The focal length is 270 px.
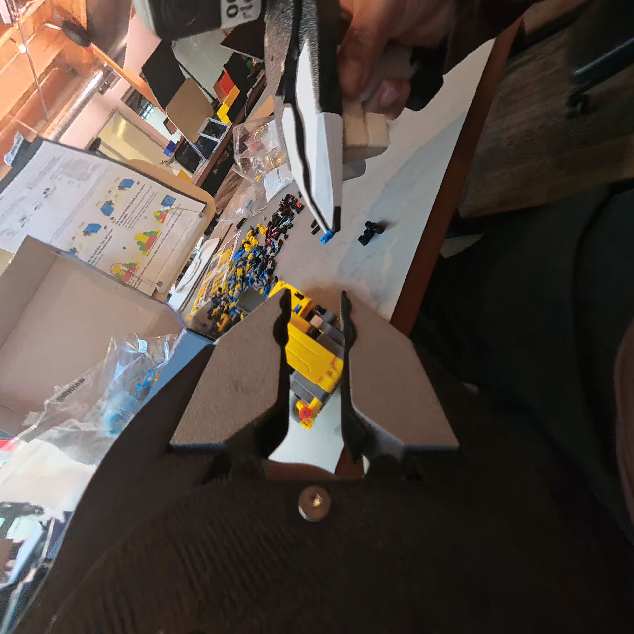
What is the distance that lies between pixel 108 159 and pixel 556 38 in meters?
1.772

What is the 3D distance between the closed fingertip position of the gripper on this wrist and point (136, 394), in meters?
0.387

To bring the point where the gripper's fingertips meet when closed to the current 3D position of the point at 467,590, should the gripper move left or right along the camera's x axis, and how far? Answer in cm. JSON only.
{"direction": "right", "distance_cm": 2.3}

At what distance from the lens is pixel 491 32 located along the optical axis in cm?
20.5

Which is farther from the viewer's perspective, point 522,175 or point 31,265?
point 522,175

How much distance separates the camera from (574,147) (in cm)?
86.1

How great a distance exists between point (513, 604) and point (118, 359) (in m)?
0.434

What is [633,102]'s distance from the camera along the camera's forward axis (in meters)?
0.798

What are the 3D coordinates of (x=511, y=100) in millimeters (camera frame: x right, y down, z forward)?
(833, -924, 1136)

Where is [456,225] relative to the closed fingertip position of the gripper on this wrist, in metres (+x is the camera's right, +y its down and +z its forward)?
(0.517, -0.325, 0.835)

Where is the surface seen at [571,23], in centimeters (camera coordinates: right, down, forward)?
(103.6, -119.8, 108.5)

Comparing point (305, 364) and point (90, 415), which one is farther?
point (90, 415)

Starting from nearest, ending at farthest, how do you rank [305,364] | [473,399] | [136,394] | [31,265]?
[473,399], [305,364], [136,394], [31,265]

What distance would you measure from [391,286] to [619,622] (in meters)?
0.230

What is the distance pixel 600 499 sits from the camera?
0.176 metres

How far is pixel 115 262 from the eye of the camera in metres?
0.583

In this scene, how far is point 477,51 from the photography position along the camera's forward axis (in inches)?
11.30

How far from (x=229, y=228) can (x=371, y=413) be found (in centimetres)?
73.7

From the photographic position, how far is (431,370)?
8.4 centimetres

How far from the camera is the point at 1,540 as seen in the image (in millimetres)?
365

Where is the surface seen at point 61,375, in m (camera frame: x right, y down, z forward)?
(-0.497, 0.115, 0.517)

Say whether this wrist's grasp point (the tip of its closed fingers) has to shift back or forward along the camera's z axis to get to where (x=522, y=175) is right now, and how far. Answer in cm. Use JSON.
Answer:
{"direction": "forward", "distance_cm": 79.2}

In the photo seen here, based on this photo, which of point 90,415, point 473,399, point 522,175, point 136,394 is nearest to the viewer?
point 473,399

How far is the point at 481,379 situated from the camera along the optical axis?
26.6cm

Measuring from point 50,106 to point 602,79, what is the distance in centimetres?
784.3

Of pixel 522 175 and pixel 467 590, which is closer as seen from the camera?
pixel 467 590

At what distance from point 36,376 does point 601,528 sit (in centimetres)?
80.2
